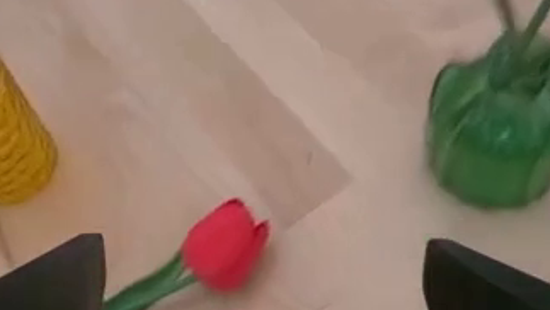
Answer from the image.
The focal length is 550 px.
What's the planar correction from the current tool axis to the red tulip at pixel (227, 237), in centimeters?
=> Go 0.6 centimeters left and 7.4 centimeters down.
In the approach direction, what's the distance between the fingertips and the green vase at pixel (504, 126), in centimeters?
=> Looks like 13.6 centimeters.
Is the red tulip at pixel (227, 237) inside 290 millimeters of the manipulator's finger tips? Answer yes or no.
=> yes
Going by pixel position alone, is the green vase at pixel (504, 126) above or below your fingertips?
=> In the image, the green vase at pixel (504, 126) is above the fingertips.
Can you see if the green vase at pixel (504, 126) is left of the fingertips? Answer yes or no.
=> no
